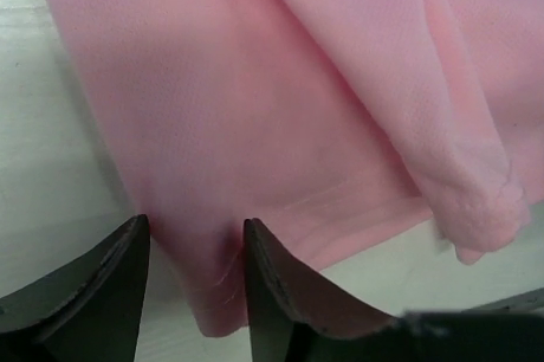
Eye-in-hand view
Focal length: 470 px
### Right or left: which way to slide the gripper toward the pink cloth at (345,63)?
My answer: right.

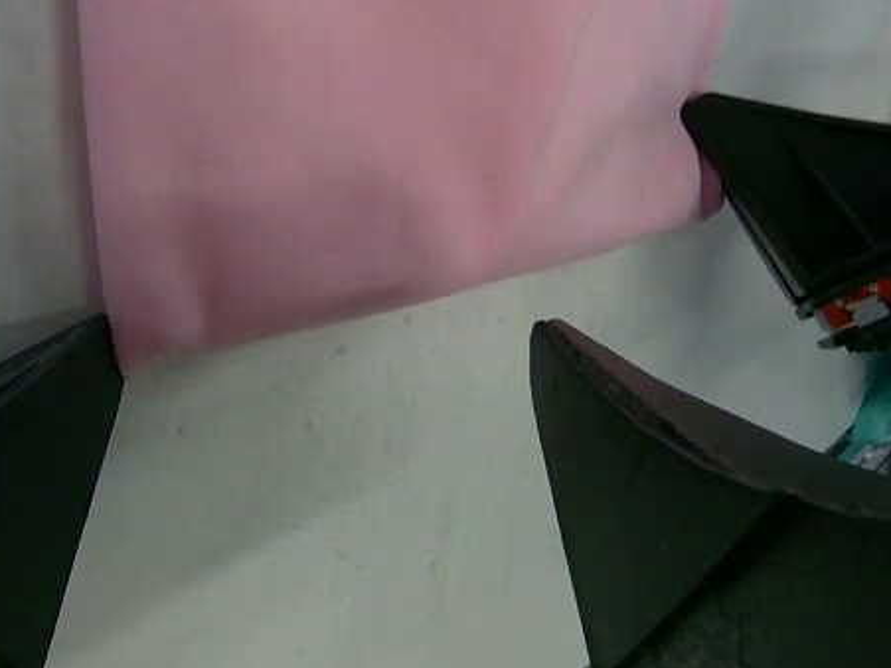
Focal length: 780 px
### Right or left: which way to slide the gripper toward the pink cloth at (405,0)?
My answer: right.

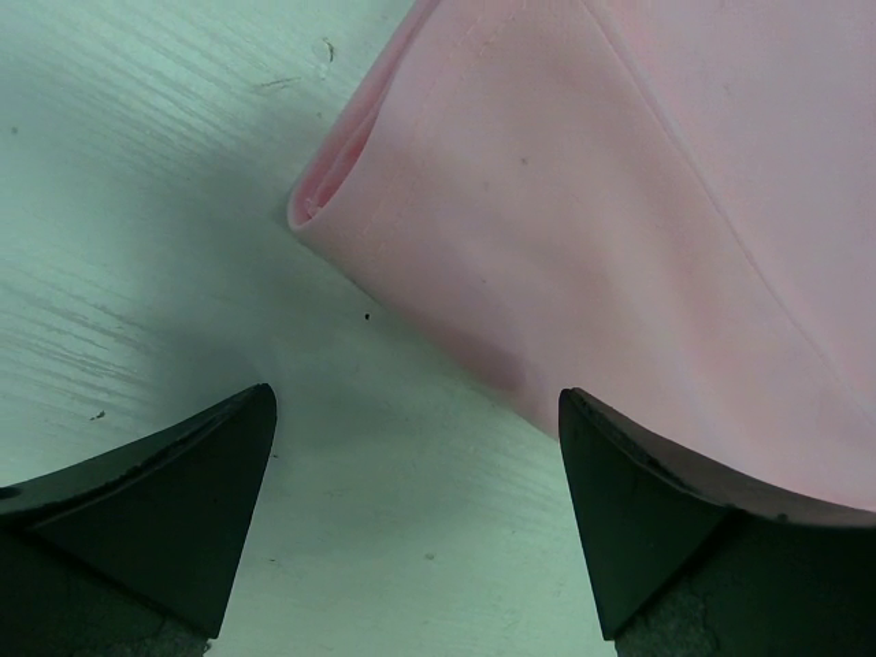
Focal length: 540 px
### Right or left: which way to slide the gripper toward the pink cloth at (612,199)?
My answer: right.

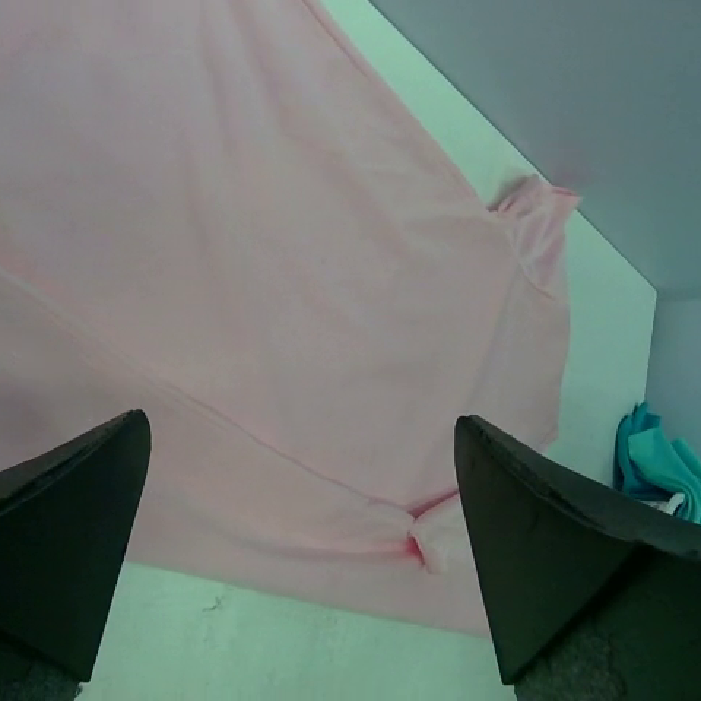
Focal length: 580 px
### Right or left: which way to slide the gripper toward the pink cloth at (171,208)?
My answer: left.

